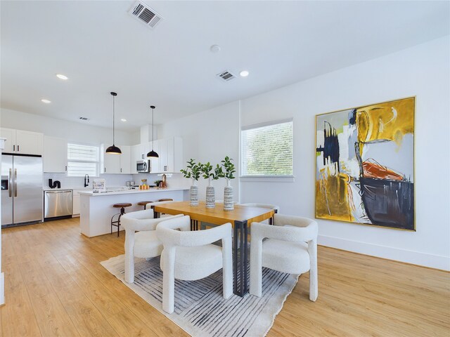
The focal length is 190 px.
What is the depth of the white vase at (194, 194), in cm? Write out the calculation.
Opposite edges: (193, 180), (193, 205)
Actual size ≈ 38.1 cm
Apparent size = 205 - 180 = 25 px
Depth = focal length · actual size / apparent size = 190 · 38.1 / 25 = 289.6 cm
